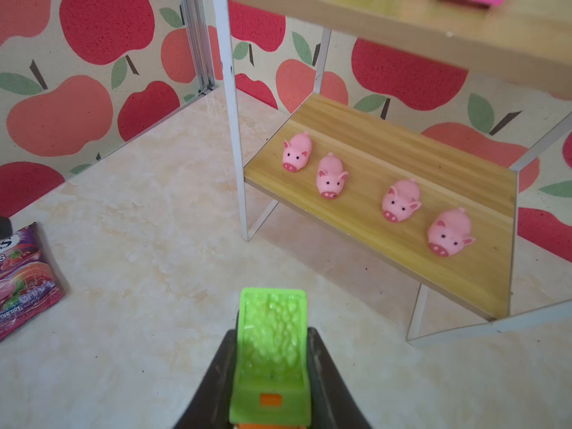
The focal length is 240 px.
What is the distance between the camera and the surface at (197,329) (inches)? It's 13.5 inches away.
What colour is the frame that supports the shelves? The frame is white.
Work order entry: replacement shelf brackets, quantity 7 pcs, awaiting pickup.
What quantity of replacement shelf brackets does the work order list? 7 pcs
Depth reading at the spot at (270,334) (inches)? Roughly 3.4 inches.
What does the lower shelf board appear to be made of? It appears to be made of wood.
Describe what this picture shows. A gripper holds a bright green object above a pale marbled surface, near a small shelf with four toy pigs and a shiny packet off to the left, with fruit-patterned walls behind.
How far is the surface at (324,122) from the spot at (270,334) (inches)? approx 12.6 inches
